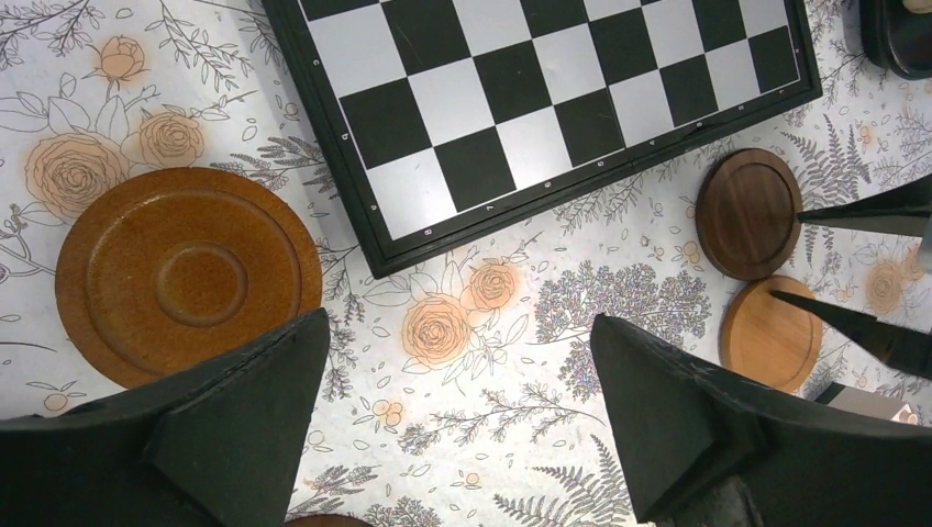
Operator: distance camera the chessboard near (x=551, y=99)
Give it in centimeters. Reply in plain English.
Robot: Looking through the camera, the chessboard near (x=551, y=99) is about 25.3cm away.
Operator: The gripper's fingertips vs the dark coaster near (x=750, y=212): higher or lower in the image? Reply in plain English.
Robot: The gripper's fingertips are lower in the image.
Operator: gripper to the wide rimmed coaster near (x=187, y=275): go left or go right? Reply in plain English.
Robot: In this image, the wide rimmed coaster near (x=187, y=275) sits on the gripper's left.
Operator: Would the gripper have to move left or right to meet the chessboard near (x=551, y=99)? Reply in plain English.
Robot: With respect to the fingers, the chessboard near (x=551, y=99) is located on the right.
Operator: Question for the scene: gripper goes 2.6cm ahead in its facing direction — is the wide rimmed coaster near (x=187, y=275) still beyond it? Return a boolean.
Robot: true
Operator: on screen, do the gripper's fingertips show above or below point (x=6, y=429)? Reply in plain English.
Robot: In the image, the gripper's fingertips are above point (x=6, y=429).
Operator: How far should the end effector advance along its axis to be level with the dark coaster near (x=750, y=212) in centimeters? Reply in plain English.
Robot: Only counting the approach direction, the dark coaster near (x=750, y=212) is forward of the fingertip plane by 15.3cm.
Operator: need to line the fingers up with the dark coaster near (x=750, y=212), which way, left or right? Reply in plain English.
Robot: Relative to the end effector, the dark coaster near (x=750, y=212) falls on the right.
